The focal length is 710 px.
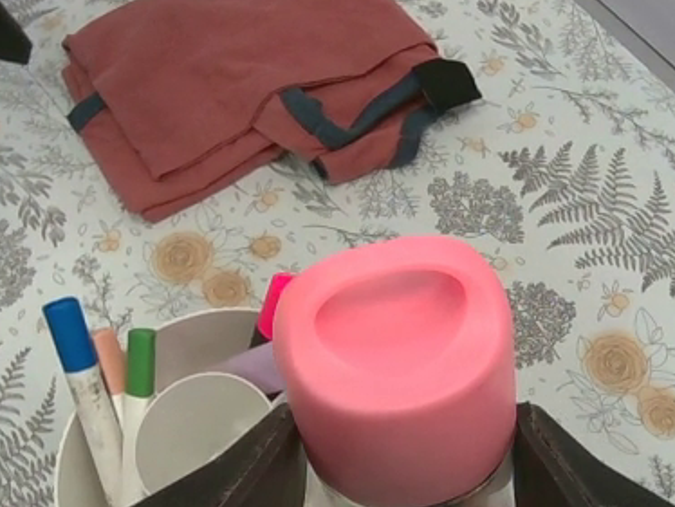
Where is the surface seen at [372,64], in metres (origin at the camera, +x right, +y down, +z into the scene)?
(0.026, -0.133, 0.519)

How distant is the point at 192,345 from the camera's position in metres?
0.36

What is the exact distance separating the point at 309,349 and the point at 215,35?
0.47 meters

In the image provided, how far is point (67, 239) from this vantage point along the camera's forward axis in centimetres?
50.2

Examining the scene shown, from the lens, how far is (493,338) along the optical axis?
0.11m

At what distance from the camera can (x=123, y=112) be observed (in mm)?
515

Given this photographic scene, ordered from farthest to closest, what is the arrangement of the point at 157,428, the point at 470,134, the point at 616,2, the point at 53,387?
the point at 616,2, the point at 470,134, the point at 53,387, the point at 157,428

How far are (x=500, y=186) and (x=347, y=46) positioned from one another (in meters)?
0.15

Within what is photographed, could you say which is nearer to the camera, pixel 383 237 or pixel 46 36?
pixel 383 237

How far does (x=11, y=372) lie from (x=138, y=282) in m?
0.09

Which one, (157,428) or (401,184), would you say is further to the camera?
(401,184)

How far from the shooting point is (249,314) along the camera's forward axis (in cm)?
35.4

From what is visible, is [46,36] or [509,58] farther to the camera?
[46,36]

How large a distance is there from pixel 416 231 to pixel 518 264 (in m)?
0.07

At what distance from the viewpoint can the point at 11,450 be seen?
0.43 metres

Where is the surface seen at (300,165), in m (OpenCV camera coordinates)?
(-0.025, -0.061, 0.515)

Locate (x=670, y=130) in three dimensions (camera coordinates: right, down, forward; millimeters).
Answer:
(241, -89, 500)

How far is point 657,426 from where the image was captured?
0.39m

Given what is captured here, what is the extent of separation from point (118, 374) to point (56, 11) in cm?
39.5

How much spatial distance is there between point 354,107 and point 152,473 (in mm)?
300

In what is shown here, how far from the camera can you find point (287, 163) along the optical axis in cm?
51.6

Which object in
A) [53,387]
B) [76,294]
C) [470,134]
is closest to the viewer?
[53,387]

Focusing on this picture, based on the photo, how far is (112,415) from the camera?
0.33 metres
